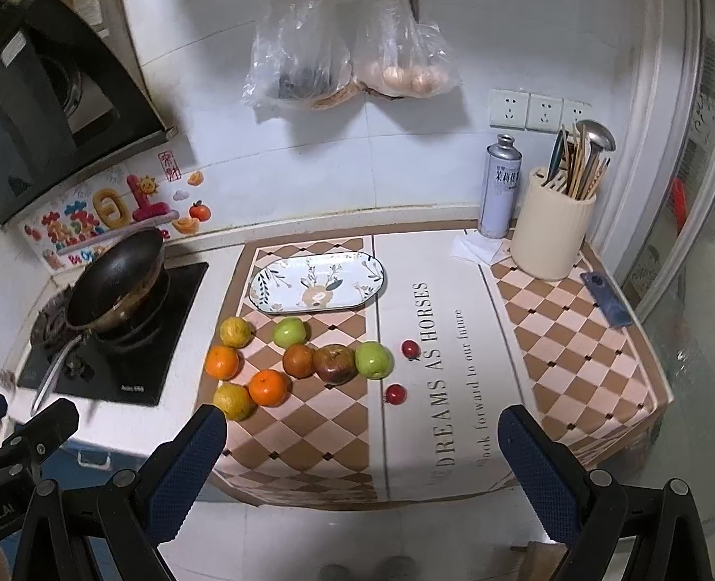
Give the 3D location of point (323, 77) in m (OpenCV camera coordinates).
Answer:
(-0.058, -0.360, 0.466)

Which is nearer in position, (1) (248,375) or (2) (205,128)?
(1) (248,375)

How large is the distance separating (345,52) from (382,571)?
1.395m

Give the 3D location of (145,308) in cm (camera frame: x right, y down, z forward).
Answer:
(-44.6, 3.1, 58.5)

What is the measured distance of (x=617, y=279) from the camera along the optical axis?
707mm

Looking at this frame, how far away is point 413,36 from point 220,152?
0.471 m

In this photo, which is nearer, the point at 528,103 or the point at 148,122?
the point at 148,122

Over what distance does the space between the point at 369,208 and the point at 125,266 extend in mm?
642

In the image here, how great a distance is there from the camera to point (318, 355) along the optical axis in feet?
1.638

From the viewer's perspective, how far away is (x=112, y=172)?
631 mm

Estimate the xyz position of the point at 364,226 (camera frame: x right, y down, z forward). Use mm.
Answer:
(17, -157, 797)

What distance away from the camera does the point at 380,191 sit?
0.741 meters

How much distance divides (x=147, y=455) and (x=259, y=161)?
2.113 ft

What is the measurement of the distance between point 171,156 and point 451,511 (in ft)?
4.519

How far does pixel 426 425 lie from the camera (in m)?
0.448

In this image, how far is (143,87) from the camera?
0.484 meters

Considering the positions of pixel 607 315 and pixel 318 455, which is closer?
pixel 318 455

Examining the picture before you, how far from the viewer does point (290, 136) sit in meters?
0.633

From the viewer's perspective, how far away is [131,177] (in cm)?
65.2

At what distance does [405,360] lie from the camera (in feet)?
1.743

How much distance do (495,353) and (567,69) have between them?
0.630 m

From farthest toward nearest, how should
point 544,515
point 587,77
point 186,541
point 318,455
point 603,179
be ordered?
point 186,541, point 603,179, point 587,77, point 318,455, point 544,515

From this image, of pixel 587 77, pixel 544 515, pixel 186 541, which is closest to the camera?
pixel 544 515
